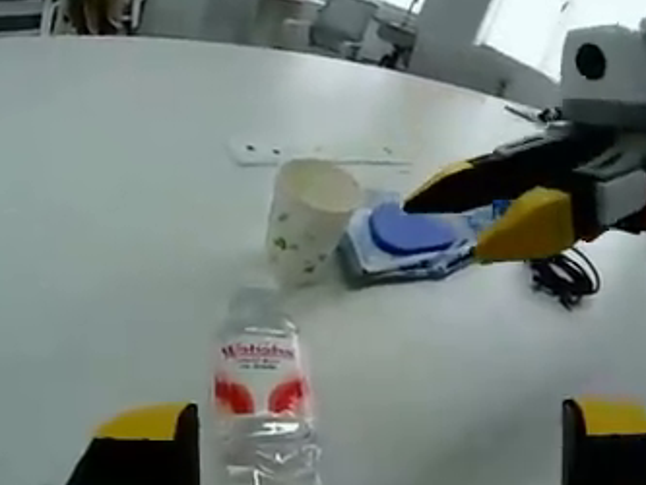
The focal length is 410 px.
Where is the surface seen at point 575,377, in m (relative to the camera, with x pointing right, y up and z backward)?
(0.232, -0.131, -0.317)

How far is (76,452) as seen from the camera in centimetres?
16.8

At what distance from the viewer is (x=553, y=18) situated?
2.109 metres

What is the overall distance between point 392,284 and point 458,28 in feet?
9.912

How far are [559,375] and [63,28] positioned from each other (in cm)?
291.4

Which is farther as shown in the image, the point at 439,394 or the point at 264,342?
the point at 439,394

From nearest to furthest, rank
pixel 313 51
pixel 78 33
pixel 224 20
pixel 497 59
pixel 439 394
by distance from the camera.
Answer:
pixel 439 394, pixel 224 20, pixel 78 33, pixel 497 59, pixel 313 51

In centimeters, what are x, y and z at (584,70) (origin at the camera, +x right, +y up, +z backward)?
(15.1, 10.1, -18.8)

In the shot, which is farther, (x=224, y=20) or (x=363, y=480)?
(x=224, y=20)

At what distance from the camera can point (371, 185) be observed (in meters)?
0.510

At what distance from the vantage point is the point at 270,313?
22.6 cm

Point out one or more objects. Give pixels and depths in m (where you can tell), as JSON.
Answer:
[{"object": "paper cup", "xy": [311, 218], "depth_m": 0.282}, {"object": "white worktop", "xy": [39, 212], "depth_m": 0.294}, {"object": "water bottle", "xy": [266, 435]}, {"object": "blue packet", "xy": [404, 239], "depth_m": 0.400}]

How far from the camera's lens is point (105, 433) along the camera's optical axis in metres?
0.088

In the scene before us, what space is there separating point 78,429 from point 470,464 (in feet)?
0.783

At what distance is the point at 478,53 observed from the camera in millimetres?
2603

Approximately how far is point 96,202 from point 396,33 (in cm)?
299.0

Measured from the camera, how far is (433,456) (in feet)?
0.748

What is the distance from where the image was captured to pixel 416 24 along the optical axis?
3.000 m
